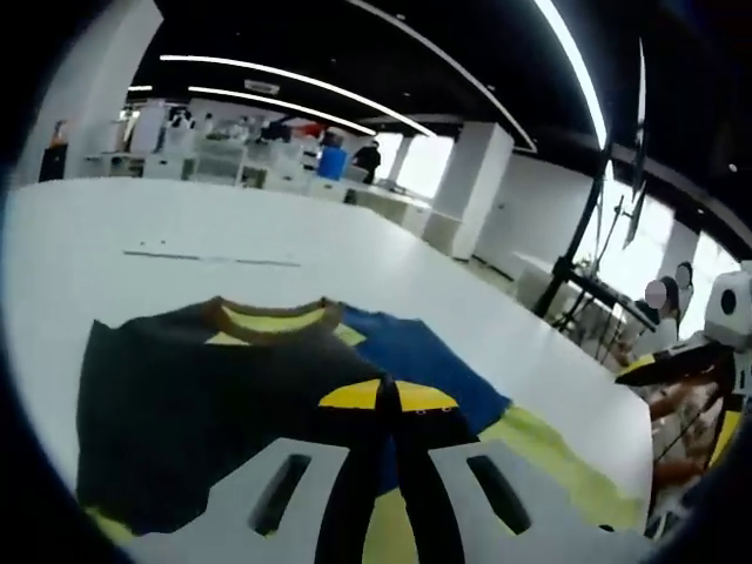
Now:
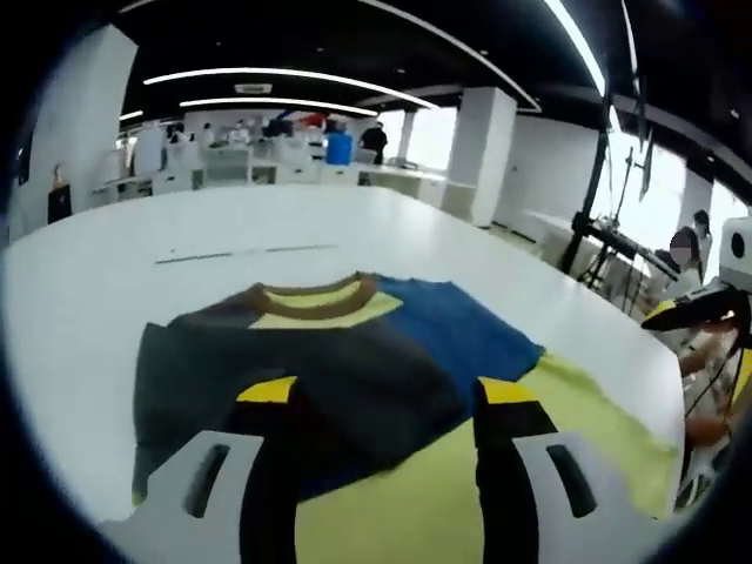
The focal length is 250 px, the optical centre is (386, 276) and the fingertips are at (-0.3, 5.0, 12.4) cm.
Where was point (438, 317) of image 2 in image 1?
[400, 359]
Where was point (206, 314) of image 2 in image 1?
[161, 321]
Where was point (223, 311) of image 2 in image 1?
[179, 322]
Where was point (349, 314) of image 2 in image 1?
[306, 344]
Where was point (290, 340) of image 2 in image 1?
[244, 362]
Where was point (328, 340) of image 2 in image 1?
[281, 368]
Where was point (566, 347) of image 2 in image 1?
[534, 399]
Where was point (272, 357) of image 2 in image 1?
[223, 380]
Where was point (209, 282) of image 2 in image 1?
[171, 286]
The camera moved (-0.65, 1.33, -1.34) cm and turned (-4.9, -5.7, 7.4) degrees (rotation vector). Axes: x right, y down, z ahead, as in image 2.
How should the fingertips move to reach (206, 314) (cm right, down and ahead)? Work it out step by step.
Match in image 1: (161, 321)
Lens distortion: too large to triangulate
Estimated depth ≈ 17.9 cm
Right of the camera ≈ -16.1 cm
Down from the camera ≈ 3.4 cm
Offset = (right, down, depth) − fingertips = (-16.1, 3.4, 17.9) − (-0.3, 5.0, 12.4) = (-15.8, -1.6, 5.5) cm
Is that point where the fingertips would close? no
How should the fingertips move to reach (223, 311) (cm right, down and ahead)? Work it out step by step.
Match in image 1: (179, 322)
Lens distortion: too large to triangulate
Estimated depth ≈ 18.8 cm
Right of the camera ≈ -14.6 cm
Down from the camera ≈ 3.2 cm
Offset = (right, down, depth) − fingertips = (-14.6, 3.2, 18.8) − (-0.3, 5.0, 12.4) = (-14.3, -1.8, 6.4) cm
Is that point where the fingertips would close? no
